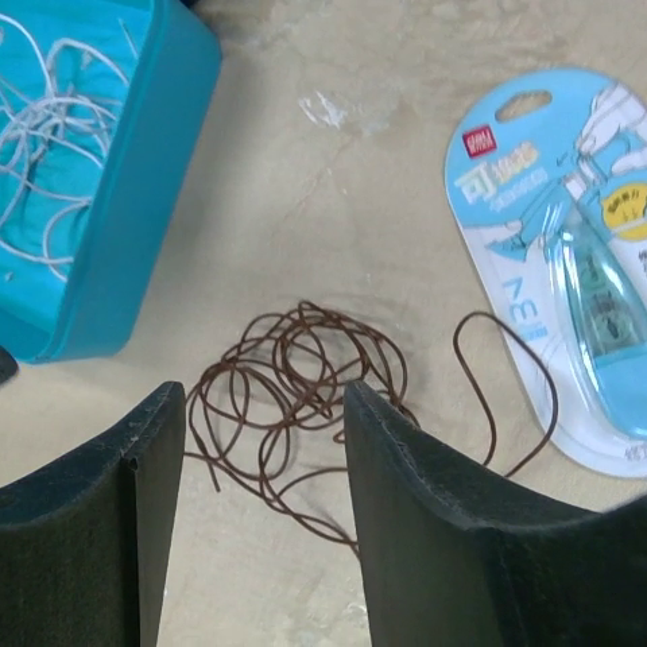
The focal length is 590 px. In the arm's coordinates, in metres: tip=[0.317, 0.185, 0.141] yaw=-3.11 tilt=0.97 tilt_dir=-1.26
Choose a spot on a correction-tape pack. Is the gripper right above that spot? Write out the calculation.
Correction-tape pack: pixel (592, 270)
Going straight down, the gripper lands at: (372, 370)
Offset right in the image ~ 0.088 m
Offset up in the image ~ 0.039 m
Image right, in the arm's axes = (cos(yaw), sin(yaw)) = (cos(-3.11), sin(-3.11)) = (-1.000, -0.032)
Image up, in the arm's axes = (-sin(yaw), cos(yaw)) = (0.032, -1.000)
Move = offset right * image right + offset up * image up = 0.088 * (-1.000, -0.032) + 0.039 * (0.032, -1.000) = (-0.087, -0.042) m
Goal = tip + move = (0.317, 0.185) + (-0.087, -0.042) = (0.230, 0.143) m
Distance to move = sqrt((-0.087)**2 + (-0.042)**2) = 0.097 m
Lined up (within 0.02 m)? 0.097 >= 0.02, so no
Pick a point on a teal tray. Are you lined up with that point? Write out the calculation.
Teal tray: pixel (120, 258)
Going straight down, the gripper lands at: (372, 370)
Offset right in the image ~ -0.114 m
Offset up in the image ~ 0.054 m
Image right, in the arm's axes = (cos(yaw), sin(yaw)) = (cos(-3.11), sin(-3.11)) = (-1.000, -0.032)
Image up, in the arm's axes = (-sin(yaw), cos(yaw)) = (0.032, -1.000)
Move = offset right * image right + offset up * image up = -0.114 * (-1.000, -0.032) + 0.054 * (0.032, -1.000) = (0.116, -0.050) m
Goal = tip + move = (0.317, 0.185) + (0.116, -0.050) = (0.433, 0.135) m
Distance to move = sqrt(0.116**2 + (-0.050)**2) = 0.126 m
Lined up (within 0.02 m)? 0.126 >= 0.02, so no
